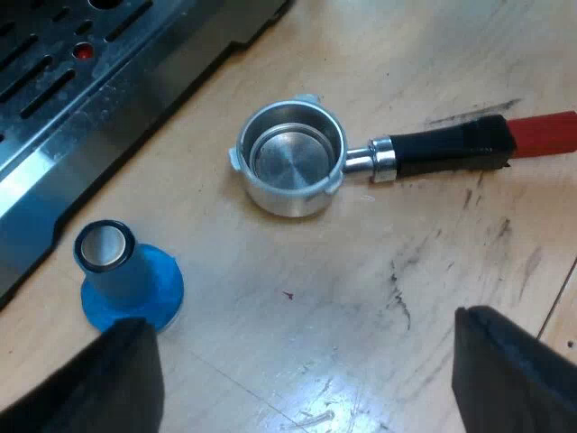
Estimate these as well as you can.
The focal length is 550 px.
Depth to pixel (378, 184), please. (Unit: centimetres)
about 33.1 cm
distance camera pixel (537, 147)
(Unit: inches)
about 12.7 in
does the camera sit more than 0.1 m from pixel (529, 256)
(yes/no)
yes
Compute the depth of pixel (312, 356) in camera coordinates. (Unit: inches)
about 11.3 in
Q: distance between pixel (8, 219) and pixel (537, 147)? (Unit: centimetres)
about 28.5 cm
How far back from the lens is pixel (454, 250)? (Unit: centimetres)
about 31.7 cm
